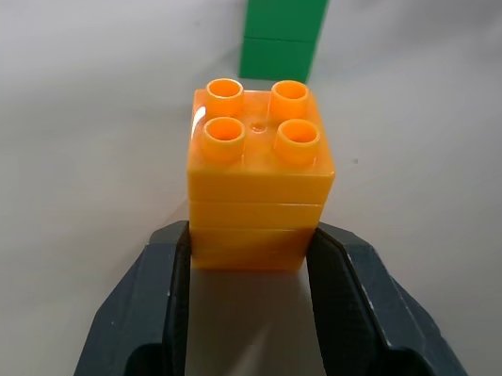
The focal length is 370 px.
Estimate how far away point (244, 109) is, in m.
0.10
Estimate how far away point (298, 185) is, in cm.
8.4
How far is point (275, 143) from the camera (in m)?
0.09
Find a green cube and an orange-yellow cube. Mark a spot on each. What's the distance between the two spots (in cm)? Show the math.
Green cube: pixel (283, 29), depth ≈ 15.2 cm
Orange-yellow cube: pixel (260, 171), depth ≈ 8.2 cm
Gap across the image ≈ 6.8 cm
Depth gap = 15.2 − 8.2 = 7.0 cm
Distance = √(gap across the image² + depth gap²) = √(6.8² + 7.0²) = 9.8 cm
